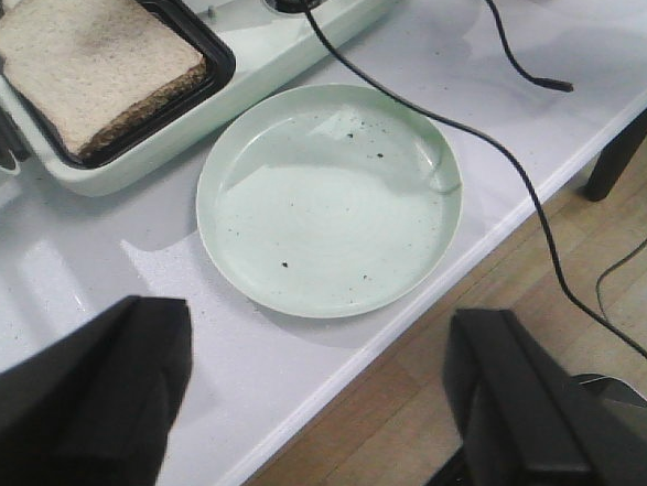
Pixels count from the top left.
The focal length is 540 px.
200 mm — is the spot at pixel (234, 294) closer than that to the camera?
no
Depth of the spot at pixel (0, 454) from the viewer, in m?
approximately 0.065 m
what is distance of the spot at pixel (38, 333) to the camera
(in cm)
approximately 37.2 cm
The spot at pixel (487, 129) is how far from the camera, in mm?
approximately 406 mm
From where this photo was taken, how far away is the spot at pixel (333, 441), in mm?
approximately 1057 mm
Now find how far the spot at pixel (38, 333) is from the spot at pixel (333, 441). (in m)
approximately 0.784 m
